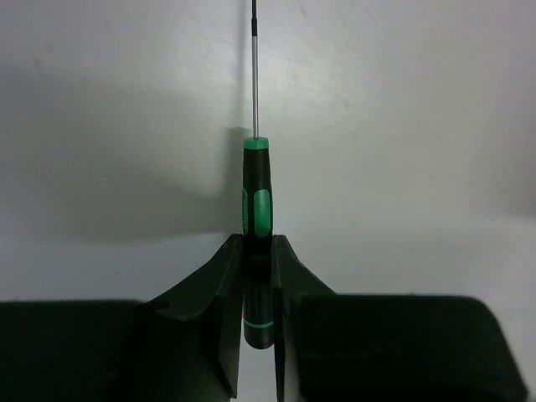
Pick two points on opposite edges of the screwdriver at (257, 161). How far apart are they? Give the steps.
Real size ≈ 13.2 cm
Edge pixels: (257, 38), (257, 347)
Apparent size = 347 − 38 = 309 px
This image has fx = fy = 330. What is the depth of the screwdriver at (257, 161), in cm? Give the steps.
Depth = focal length × real size ÷ apparent size = 330 × 13.2 ÷ 309 = 14.1 cm
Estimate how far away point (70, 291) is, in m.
0.14
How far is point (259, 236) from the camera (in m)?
0.14
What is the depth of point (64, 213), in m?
0.12
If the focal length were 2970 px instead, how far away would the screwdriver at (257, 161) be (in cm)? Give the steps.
Depth = focal length × real size ÷ apparent size = 2970 × 13.2 ÷ 309 = 126.9 cm
